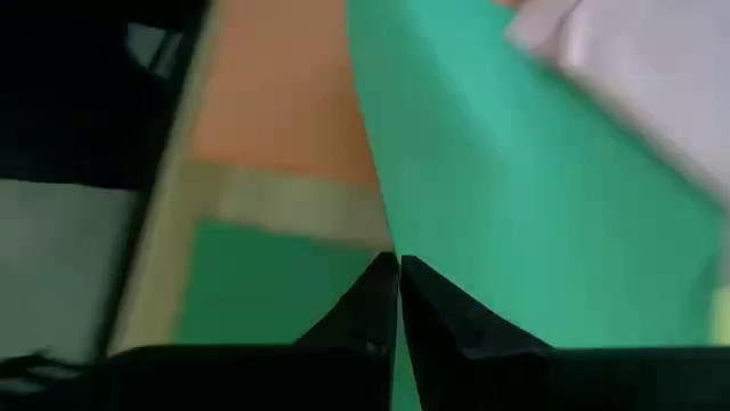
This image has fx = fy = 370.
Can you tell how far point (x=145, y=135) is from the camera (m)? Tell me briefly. The camera sees point (x=145, y=135) at a depth of 0.299 m.
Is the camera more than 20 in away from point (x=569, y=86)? No
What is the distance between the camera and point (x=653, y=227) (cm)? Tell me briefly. Relative to the camera, point (x=653, y=227) sits at a depth of 24.8 cm.
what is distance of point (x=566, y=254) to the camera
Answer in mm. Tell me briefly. In this image, the depth of point (x=566, y=254) is roughly 249 mm.
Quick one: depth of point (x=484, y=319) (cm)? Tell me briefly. Point (x=484, y=319) appears at a camera distance of 6.6 cm.
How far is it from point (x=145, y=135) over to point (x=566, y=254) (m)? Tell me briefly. In the real scene, point (x=145, y=135) and point (x=566, y=254) are separated by 0.333 m, point to point.
